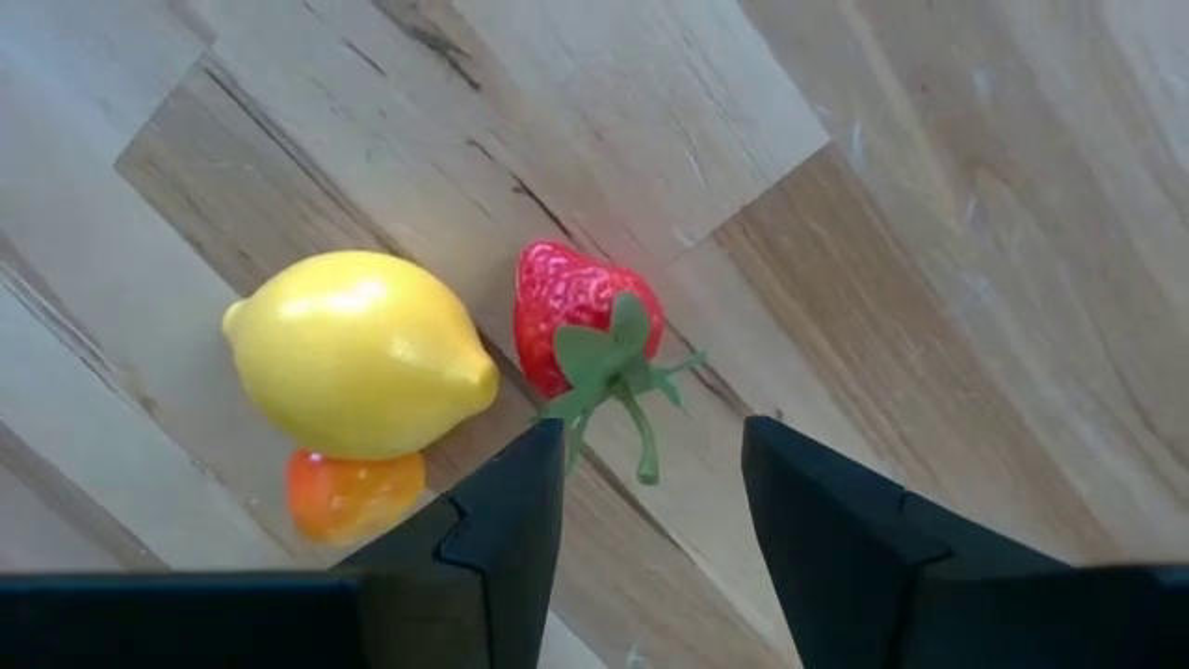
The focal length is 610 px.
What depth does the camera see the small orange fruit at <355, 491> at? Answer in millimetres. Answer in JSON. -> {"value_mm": 134}
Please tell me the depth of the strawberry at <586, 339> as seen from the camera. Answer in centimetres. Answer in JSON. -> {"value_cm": 10.9}
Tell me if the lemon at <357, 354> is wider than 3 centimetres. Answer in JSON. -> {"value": true}
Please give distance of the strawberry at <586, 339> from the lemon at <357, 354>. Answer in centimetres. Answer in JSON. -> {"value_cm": 4.4}
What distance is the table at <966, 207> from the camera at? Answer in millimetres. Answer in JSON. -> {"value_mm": 126}
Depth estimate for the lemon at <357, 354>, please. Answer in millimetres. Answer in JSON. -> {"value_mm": 114}
